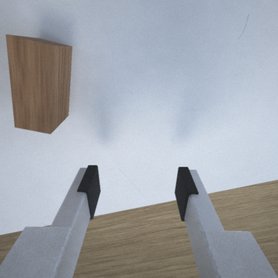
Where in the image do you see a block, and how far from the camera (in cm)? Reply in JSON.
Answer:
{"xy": [39, 82], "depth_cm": 10.7}

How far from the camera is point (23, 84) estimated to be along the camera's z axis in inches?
4.22

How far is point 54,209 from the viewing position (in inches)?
8.37

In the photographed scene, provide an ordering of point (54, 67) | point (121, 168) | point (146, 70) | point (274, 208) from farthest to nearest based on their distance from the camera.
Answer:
point (274, 208) > point (121, 168) > point (146, 70) > point (54, 67)

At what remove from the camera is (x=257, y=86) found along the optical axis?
5.94 inches

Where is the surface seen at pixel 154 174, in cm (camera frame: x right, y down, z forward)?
(1.7, 3.9, 19.2)

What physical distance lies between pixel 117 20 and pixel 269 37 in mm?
116

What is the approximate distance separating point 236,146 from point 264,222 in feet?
5.41

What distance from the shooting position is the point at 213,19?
127 mm

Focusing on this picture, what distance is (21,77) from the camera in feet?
0.34

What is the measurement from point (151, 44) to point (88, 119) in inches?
3.23

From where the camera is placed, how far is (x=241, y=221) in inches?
54.59

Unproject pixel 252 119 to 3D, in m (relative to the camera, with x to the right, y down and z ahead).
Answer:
(0.106, -0.019, 0.165)

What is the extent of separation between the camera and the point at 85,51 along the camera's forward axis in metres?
0.13

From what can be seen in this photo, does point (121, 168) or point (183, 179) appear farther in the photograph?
point (121, 168)

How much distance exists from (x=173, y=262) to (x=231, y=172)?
183.3 cm

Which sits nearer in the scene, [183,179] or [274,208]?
[183,179]

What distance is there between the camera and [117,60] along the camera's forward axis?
138 mm
